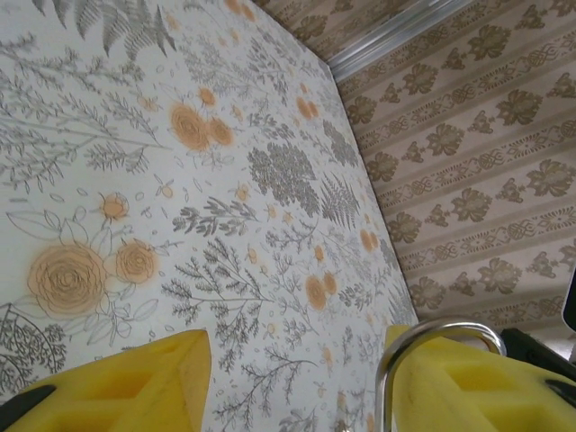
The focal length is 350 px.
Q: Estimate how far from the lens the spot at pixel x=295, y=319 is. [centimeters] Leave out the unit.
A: 34.9
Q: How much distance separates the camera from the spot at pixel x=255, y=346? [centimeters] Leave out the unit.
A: 28.9
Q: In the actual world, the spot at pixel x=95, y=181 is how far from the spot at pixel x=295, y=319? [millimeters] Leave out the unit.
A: 220
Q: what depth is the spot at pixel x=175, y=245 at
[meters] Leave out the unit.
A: 0.259
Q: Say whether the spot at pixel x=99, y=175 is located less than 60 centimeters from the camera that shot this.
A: Yes
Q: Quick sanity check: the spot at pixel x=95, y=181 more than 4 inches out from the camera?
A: Yes
